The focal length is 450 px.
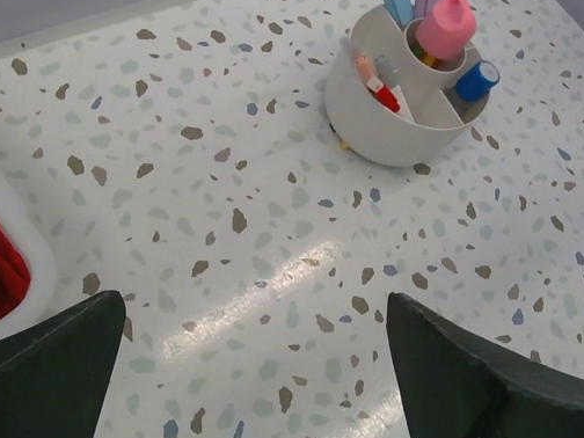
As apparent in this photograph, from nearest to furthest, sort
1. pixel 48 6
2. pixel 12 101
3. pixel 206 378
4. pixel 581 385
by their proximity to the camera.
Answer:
1. pixel 581 385
2. pixel 206 378
3. pixel 12 101
4. pixel 48 6

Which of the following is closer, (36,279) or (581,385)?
(581,385)

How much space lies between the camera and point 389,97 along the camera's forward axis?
39.7cm

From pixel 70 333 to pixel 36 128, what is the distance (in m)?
0.370

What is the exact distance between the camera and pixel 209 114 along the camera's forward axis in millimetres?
462

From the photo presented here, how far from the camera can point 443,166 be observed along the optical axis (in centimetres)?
51.7

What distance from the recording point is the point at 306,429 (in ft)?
1.224

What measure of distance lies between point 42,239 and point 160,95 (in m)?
0.227

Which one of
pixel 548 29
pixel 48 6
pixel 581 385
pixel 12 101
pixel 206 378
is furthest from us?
pixel 548 29

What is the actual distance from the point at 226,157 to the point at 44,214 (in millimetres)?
173

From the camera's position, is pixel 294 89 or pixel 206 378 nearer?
pixel 206 378

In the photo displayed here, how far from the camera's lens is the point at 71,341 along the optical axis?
0.351 feet

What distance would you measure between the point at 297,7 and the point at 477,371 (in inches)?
21.51

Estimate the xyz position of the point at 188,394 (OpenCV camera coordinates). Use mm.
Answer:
(-84, 142, 359)

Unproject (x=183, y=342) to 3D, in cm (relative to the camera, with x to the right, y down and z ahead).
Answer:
(-9.1, 10.3, 37.3)

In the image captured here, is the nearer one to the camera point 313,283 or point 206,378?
point 206,378

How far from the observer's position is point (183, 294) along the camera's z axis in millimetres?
388

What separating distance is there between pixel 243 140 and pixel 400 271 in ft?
0.674

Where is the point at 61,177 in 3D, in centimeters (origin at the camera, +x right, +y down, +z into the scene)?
(-20.6, -3.7, 39.7)

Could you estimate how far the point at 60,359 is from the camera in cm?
10.2

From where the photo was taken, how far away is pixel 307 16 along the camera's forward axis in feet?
1.802

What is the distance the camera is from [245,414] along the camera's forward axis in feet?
1.197

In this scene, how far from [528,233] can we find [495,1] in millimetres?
360
